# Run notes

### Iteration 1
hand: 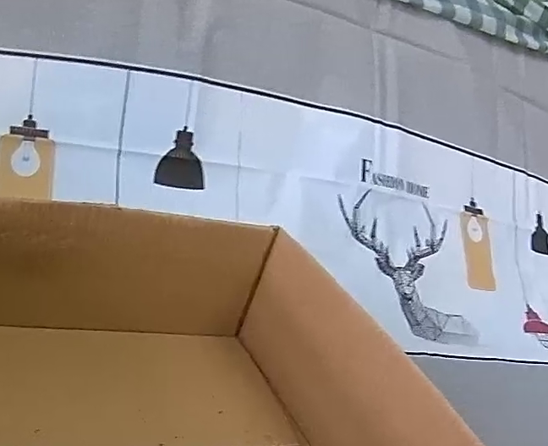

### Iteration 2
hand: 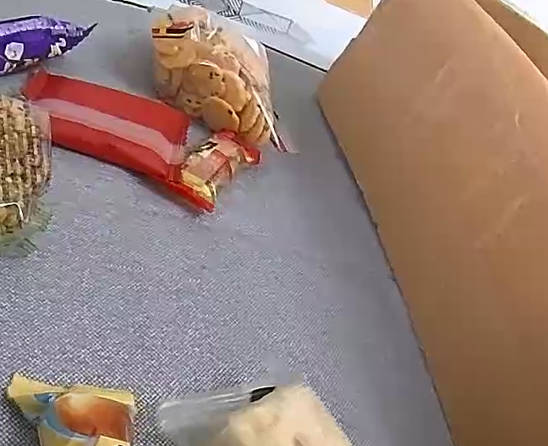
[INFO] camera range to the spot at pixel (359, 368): 26.6 centimeters
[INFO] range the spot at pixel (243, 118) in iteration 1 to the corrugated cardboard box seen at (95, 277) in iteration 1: 33.5 centimeters
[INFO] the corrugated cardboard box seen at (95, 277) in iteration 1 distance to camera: 45.0 centimeters
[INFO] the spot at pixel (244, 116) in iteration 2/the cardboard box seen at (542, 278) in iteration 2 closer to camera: the cardboard box seen at (542, 278) in iteration 2
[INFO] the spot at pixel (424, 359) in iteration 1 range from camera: 69.4 centimeters
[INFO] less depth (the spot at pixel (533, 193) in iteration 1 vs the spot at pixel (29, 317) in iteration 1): the spot at pixel (29, 317) in iteration 1
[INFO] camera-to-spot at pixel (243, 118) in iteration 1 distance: 72.6 centimeters
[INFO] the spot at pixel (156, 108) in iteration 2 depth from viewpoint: 30.8 centimeters
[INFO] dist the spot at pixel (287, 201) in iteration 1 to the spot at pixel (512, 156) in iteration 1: 44.9 centimeters
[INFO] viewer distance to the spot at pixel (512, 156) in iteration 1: 97.4 centimeters
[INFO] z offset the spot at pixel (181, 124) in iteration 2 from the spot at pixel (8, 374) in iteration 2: 13.2 centimeters
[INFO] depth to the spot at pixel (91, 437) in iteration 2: 14.1 centimeters
